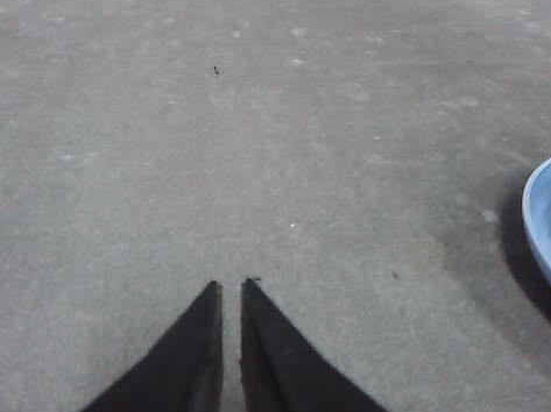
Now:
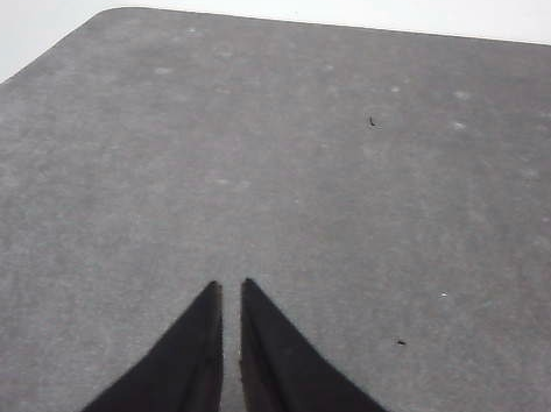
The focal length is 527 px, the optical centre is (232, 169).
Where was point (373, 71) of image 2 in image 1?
[213, 19]
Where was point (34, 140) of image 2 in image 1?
out of view
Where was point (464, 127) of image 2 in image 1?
[301, 62]
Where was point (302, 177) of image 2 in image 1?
[151, 138]
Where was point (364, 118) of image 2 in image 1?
[208, 67]
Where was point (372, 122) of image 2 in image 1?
[216, 71]
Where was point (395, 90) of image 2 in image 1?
[236, 35]
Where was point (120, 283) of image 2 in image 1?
out of view
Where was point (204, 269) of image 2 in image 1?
[56, 253]
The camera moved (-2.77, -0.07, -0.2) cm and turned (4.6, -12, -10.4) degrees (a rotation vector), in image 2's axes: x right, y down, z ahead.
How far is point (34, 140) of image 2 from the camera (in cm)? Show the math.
Match in image 1: out of view, so can't triangulate
Depth ≈ 41.4 cm
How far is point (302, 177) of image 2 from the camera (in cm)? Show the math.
Match in image 1: (151, 138)
Lens distortion: small
Corrected for the turn = (151, 138) rotated by (-4.6, 12, 10.4) degrees = (265, 176)
Disparity in x = 265 − 302 = -37 px
Pixels from centre = 265 − 232 = 33 px
Depth = (focal length × move right − pixels from centre × move ahead) ÷ disparity = (527 × (-2.77) − 33 × (-0.2)) ÷ (-37) = (-1459.79 − (-6.6)) ÷ (-37) = -1453.19 ÷ (-37) = 39.3 cm
